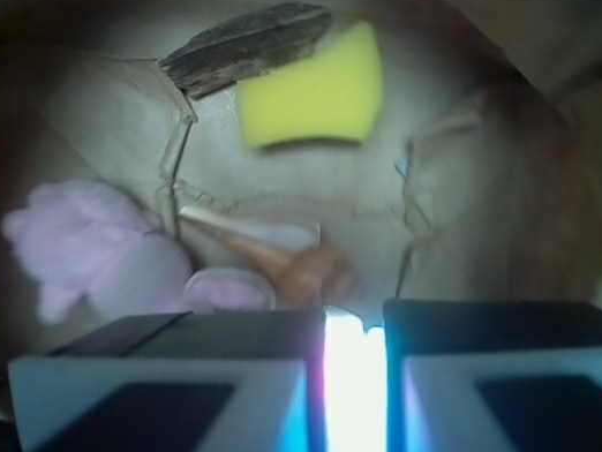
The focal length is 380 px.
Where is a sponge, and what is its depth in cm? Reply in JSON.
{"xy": [326, 96], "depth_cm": 16.2}
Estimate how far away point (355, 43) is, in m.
0.162
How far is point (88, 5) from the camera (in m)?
0.146
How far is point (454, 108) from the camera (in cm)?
17.5
